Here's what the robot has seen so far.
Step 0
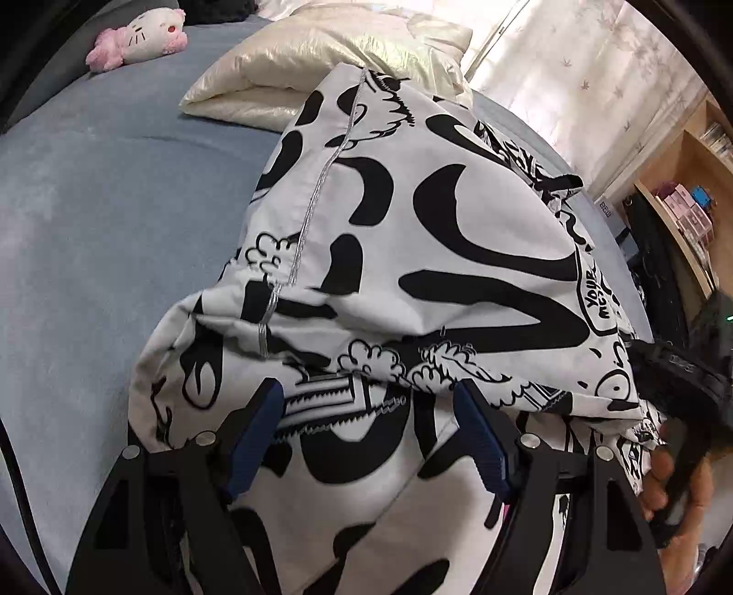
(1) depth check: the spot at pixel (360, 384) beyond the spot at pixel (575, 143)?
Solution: No.
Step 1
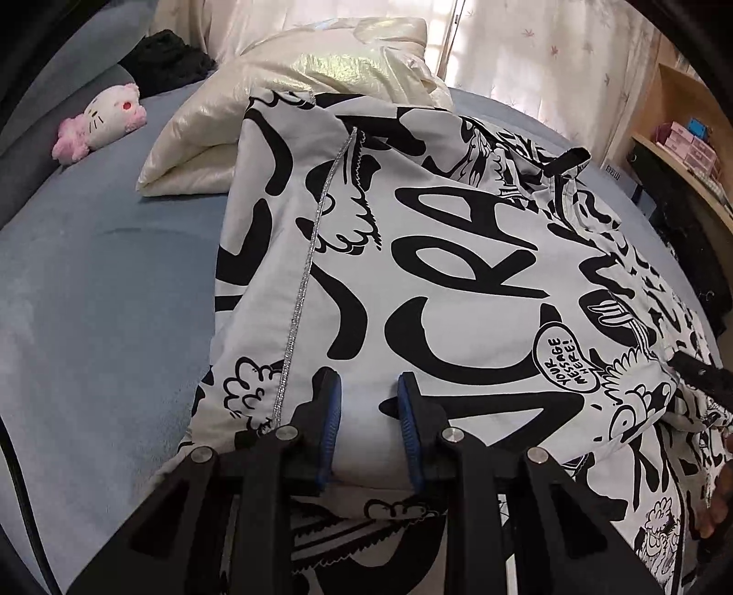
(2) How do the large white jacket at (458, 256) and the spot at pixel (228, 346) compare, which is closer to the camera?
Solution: The spot at pixel (228, 346).
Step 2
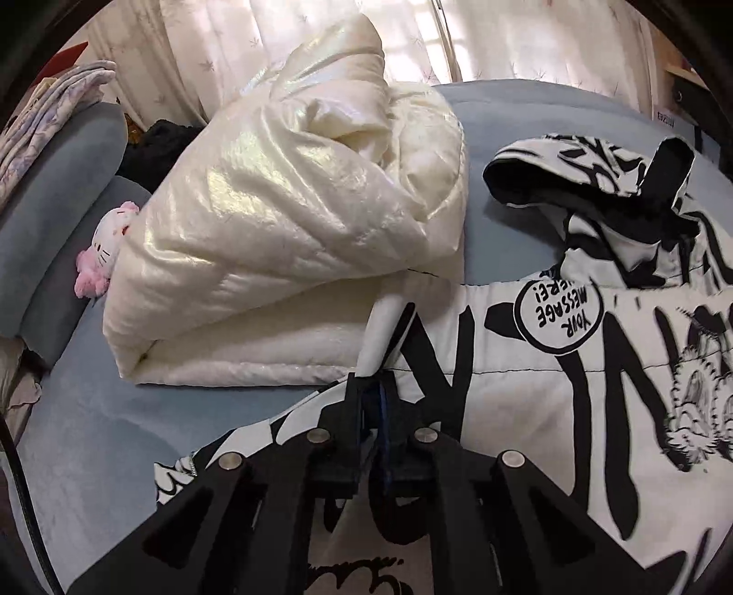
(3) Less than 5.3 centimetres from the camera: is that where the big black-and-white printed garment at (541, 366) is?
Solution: No.
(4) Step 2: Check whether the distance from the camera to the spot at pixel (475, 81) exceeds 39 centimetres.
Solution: Yes.
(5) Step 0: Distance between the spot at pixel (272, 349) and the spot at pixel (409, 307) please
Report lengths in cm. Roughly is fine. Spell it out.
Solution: Seven centimetres.
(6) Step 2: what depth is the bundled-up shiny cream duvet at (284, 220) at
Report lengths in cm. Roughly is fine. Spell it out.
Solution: Nine centimetres.
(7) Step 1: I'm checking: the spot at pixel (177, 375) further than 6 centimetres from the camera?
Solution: Yes.
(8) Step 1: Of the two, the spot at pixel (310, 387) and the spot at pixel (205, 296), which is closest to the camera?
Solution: The spot at pixel (310, 387).
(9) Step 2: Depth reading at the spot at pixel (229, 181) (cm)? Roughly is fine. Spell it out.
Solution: Nine centimetres.
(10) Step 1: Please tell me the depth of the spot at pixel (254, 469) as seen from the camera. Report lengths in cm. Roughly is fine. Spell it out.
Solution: Six centimetres.
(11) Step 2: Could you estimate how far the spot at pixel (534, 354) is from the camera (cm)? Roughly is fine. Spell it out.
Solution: Eleven centimetres.
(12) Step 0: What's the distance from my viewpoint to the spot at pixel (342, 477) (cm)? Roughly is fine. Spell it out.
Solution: Eleven centimetres.
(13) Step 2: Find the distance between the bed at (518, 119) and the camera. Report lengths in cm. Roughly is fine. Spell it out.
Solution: Thirty-two centimetres.
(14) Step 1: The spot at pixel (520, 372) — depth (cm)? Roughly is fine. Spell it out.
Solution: Thirteen centimetres.
